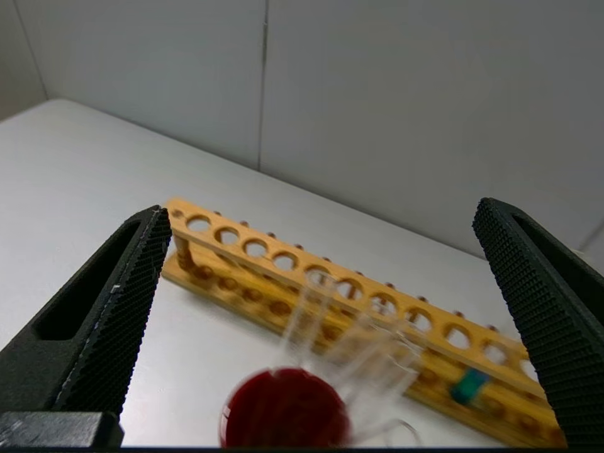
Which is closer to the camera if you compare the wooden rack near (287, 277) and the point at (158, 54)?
the wooden rack near (287, 277)
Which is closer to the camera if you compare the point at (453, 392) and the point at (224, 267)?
the point at (453, 392)
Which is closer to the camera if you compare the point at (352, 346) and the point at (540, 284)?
the point at (540, 284)
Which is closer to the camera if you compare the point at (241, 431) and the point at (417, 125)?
the point at (241, 431)
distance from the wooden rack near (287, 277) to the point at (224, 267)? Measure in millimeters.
116 millimetres
